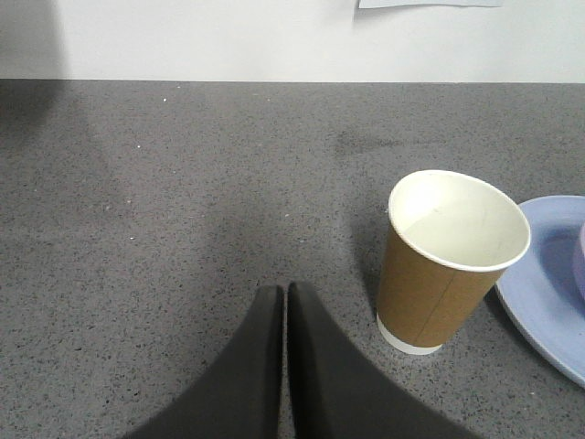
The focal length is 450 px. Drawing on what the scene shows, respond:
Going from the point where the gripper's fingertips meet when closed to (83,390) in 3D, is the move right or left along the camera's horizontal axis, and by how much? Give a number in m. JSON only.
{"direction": "left", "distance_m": 0.145}

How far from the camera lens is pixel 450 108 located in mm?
627

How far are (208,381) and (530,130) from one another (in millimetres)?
631

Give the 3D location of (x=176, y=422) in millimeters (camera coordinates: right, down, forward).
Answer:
(-15, 30, 62)

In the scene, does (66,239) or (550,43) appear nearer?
(66,239)

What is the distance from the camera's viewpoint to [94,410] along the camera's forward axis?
319 mm

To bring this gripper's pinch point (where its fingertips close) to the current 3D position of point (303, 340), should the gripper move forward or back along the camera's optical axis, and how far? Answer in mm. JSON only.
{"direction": "back", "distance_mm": 32}

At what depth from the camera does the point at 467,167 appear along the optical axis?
1.750 feet

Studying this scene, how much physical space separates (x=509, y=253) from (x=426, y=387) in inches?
4.83

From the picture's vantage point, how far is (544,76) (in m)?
0.682

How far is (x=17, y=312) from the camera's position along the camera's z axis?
1.225 ft

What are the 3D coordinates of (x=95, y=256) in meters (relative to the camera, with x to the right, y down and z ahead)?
(-0.174, 0.052, 0.418)

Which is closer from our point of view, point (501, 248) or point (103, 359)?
point (501, 248)

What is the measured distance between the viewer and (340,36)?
624 mm

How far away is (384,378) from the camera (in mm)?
76

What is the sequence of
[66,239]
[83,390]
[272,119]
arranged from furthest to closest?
1. [272,119]
2. [66,239]
3. [83,390]

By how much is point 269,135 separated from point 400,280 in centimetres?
30.9

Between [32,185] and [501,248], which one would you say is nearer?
[501,248]

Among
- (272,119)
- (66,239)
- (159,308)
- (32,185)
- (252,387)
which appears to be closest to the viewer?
(252,387)

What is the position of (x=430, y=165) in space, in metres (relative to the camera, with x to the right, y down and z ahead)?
(0.174, -0.040, 0.534)

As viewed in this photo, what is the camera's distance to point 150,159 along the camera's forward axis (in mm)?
525

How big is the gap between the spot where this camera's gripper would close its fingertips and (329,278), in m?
0.294

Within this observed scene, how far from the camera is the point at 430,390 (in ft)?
1.106

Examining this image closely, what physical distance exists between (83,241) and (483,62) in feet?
1.919

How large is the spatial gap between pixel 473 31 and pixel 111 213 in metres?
0.528

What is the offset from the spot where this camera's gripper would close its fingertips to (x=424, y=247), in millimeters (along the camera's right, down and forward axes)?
(107, 6, 224)

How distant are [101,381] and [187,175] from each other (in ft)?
0.780
